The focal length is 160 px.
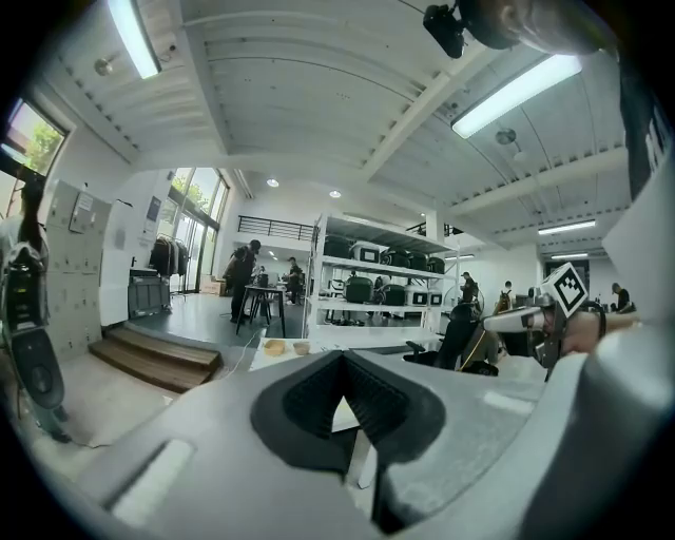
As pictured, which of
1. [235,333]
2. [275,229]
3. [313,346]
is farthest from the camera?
[275,229]

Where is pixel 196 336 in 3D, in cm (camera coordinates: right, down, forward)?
(-186.6, 86.8, 159.5)

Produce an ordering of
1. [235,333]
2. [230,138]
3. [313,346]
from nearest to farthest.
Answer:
[313,346], [230,138], [235,333]

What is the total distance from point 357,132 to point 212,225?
5601mm

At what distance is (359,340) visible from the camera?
1.543 m

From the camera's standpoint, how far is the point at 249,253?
260.9cm

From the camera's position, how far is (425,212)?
2.507 m

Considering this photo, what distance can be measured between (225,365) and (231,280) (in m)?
1.429

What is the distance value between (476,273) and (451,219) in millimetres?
3136

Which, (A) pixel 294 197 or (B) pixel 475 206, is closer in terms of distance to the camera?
(B) pixel 475 206

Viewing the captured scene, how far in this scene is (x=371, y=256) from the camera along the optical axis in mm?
1634

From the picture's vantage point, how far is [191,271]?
380.6cm

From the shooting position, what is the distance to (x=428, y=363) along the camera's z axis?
1.362 meters

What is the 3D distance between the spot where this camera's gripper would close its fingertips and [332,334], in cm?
163.2

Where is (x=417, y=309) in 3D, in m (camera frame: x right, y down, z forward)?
(0.902, 0.439, 1.687)

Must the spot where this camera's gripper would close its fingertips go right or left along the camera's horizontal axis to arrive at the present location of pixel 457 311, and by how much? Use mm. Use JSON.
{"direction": "right", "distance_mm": 1022}

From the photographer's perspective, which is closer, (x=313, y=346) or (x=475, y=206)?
(x=313, y=346)

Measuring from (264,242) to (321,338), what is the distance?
19.693 ft

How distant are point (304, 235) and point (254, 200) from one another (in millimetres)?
2796

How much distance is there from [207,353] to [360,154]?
309.9 centimetres

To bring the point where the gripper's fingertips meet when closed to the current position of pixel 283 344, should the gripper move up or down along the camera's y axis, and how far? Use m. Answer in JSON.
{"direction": "down", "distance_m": 0.421}

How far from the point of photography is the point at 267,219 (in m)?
6.381

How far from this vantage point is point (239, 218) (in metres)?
6.109

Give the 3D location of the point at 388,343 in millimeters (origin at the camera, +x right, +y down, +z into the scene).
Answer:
(513, 737, 1502)

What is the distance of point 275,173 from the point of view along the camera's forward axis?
6.225 feet

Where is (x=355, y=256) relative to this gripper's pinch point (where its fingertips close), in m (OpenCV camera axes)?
(0.171, -0.201, 1.489)
